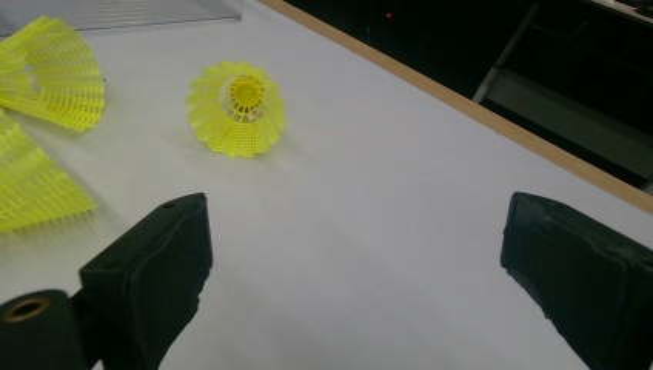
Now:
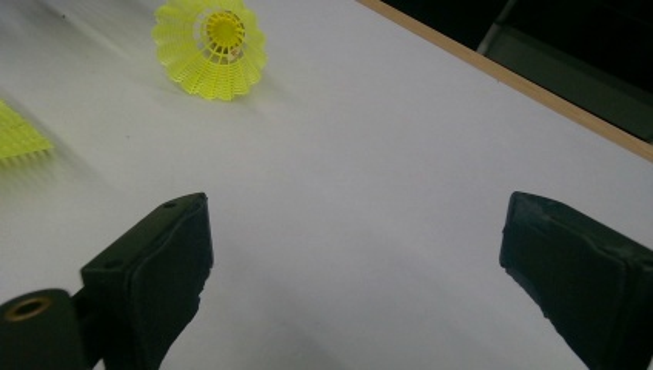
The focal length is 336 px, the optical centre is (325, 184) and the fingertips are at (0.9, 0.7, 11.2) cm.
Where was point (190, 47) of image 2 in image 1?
[216, 109]
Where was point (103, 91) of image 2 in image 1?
[140, 152]
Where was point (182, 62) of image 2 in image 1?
[208, 123]
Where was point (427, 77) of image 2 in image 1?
[429, 131]
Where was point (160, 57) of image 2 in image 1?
[190, 120]
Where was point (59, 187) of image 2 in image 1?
[99, 243]
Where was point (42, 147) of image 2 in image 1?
[87, 207]
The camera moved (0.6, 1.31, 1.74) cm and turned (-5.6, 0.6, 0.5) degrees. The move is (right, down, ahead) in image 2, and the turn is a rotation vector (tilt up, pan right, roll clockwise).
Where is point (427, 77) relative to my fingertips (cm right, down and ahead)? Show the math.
Same point in image 1: (429, 131)
Lens distortion: small
With the camera's turn undone = (429, 131) rotated by (5.6, -0.6, -0.5) degrees = (427, 96)
Parallax in y = 96 - 77 = 19 px
Pixels from centre = 96 - 184 = -88 px
Depth = (focal length * move down - pixels from centre * move ahead) / parallax = (336 * 1.31 - (-88) * 1.74) / 19 = (440.16 - (-153.12)) / 19 = 593.28 / 19 = 31.2 cm
Right of the camera = (x - centre x) * depth / focal length = (427 - 325) * 31.2 / 336 = 9.5 cm
Down from the camera = (y - centre y) * depth / focal length = (77 - 184) * 31.2 / 336 = -9.9 cm
Offset = (right, down, depth) - fingertips = (9.5, -9.9, 31.2) - (0.9, 0.7, 11.2) = (8.6, -10.6, 20.0) cm
Between the fingers? no
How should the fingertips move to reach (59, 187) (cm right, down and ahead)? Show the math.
Same point in image 1: (99, 243)
Lens distortion: small
With the camera's turn undone = (99, 243) rotated by (5.6, -0.6, -0.5) degrees = (97, 212)
Parallax in x = 97 - 59 = 38 px
Pixels from centre = 97 - 325 = -228 px
Depth = (focal length * move right - pixels from centre * move ahead) / parallax = (336 * 0.6 - (-228) * 1.74) / 38 = (201.6 - (-396.72)) / 38 = 598.32 / 38 = 15.7 cm
Right of the camera ~ -12.6 cm
Down from the camera ~ 0.1 cm
Offset = (right, down, depth) - fingertips = (-12.6, 0.1, 15.7) - (0.9, 0.7, 11.2) = (-13.5, -0.6, 4.5) cm
Between the fingers? no
